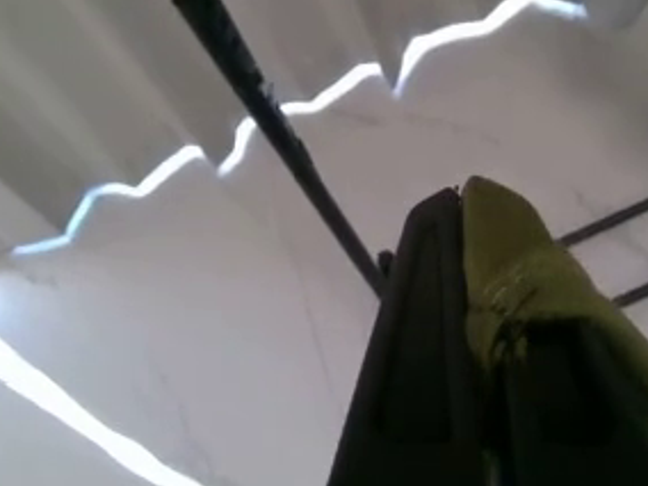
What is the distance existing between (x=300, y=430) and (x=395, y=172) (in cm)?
52.8

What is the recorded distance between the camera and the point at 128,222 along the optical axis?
1.645 meters

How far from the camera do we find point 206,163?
1644 mm

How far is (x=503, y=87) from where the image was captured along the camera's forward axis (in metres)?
1.468

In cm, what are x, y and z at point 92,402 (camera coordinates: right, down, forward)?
(-41.9, 29.4, 141.7)

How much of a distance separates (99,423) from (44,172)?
556 mm

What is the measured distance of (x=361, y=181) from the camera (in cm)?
146.9

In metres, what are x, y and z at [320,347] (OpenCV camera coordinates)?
(-0.001, 0.182, 1.301)

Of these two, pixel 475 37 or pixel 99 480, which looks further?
pixel 475 37

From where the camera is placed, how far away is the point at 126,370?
4.679 feet

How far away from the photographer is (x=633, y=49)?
1.398m

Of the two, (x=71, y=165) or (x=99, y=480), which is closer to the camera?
(x=99, y=480)

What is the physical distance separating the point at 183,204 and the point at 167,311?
0.848 feet

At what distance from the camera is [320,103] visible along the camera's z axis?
1.616m

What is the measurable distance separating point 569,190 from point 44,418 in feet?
3.443

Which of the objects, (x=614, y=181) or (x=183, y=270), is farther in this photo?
(x=183, y=270)

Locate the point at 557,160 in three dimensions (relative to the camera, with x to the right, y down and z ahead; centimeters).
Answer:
(43.1, -15.0, 132.7)

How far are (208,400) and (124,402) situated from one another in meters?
0.172

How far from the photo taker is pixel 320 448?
1191 mm

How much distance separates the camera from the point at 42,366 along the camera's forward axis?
4.952ft

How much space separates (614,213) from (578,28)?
18.44 inches
